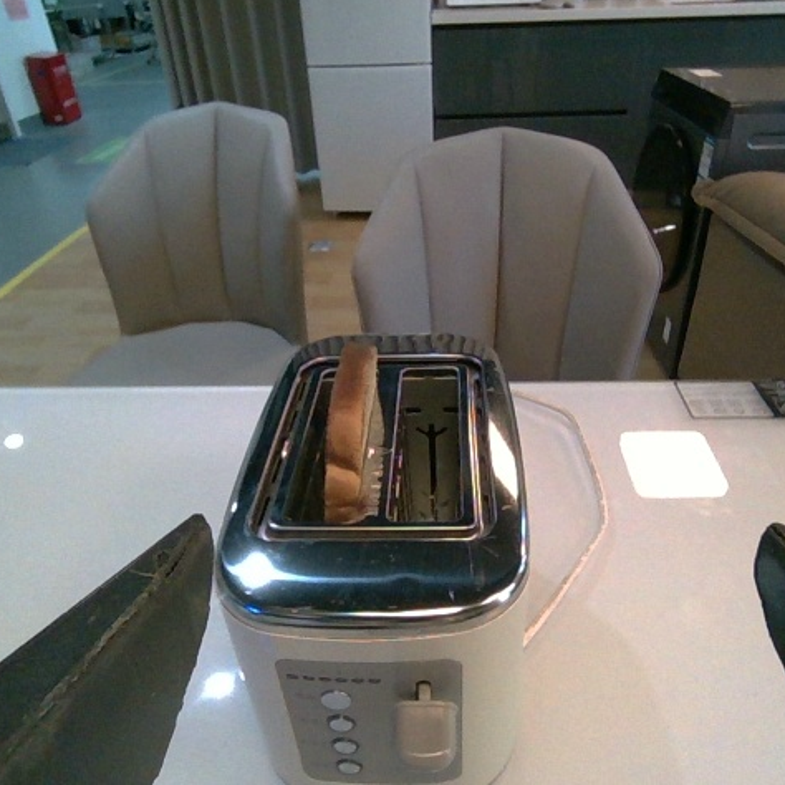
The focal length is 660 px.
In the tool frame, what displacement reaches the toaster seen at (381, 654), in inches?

1.1 in to the left; 6.7 in down; 4.5 in forward.

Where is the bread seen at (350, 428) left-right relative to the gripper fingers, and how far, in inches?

1.9 in to the left.

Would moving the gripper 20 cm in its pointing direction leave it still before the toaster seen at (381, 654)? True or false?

False.

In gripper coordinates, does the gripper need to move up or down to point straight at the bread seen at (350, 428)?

Down.

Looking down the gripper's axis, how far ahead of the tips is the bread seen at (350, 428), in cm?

Approx. 20.7 cm.

